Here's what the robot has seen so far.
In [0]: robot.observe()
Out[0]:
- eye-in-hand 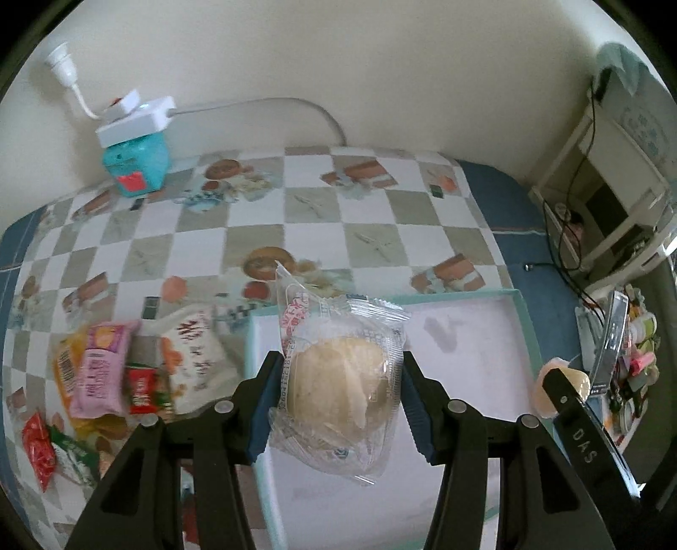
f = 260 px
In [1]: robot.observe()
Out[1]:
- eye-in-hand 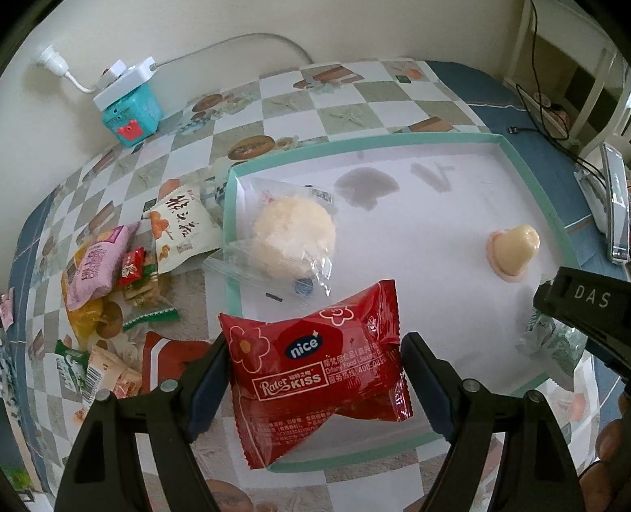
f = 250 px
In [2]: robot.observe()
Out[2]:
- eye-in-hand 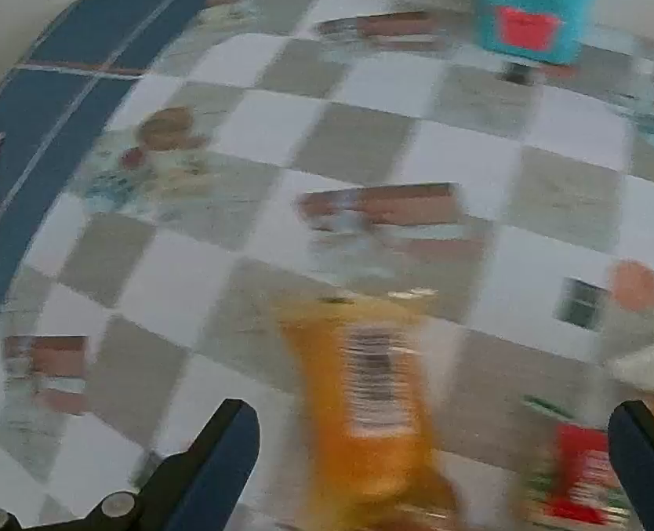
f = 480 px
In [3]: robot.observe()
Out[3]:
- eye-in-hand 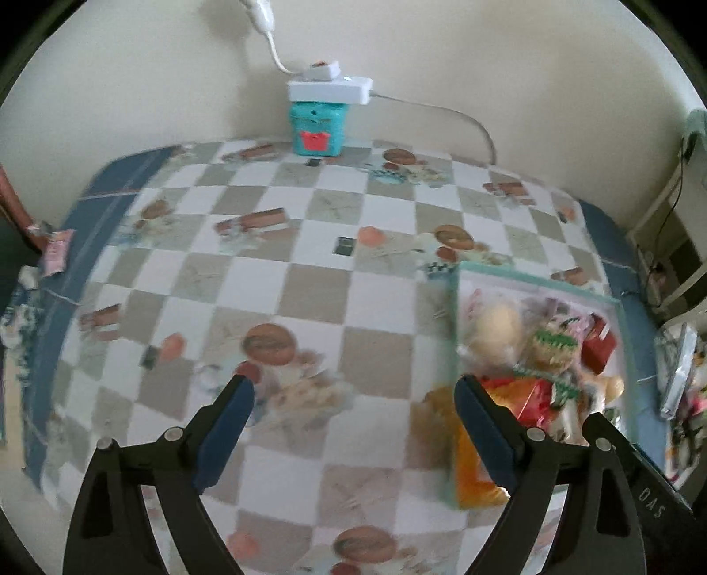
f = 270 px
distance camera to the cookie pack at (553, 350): 17.9 centimeters.
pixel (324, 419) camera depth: 21.2 centimeters.
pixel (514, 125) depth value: 32.6 centimeters.
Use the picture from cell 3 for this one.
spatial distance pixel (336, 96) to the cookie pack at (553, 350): 38.4 centimeters.
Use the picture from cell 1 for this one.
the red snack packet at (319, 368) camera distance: 8.3 centimeters.
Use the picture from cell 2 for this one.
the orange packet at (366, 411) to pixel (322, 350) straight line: 3.1 centimeters.
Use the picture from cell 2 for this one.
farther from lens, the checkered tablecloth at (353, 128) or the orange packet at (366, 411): The checkered tablecloth.
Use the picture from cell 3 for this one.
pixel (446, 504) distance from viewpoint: 17.8 centimeters.
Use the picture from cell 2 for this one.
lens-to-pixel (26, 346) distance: 28.8 centimeters.
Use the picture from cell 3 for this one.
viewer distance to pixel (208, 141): 39.7 centimeters.
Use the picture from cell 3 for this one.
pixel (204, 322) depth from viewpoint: 24.4 centimeters.
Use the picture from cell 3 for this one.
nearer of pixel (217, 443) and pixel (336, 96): Pixel (217, 443).
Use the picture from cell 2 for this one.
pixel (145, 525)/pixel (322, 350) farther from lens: Pixel (322, 350).
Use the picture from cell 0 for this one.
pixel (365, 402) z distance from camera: 9.6 centimeters.
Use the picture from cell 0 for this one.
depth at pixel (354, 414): 9.4 centimeters.
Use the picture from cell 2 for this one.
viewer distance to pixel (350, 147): 29.6 centimeters.
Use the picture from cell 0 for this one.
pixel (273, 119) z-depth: 30.1 centimeters.
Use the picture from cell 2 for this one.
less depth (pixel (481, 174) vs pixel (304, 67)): Pixel (481, 174).
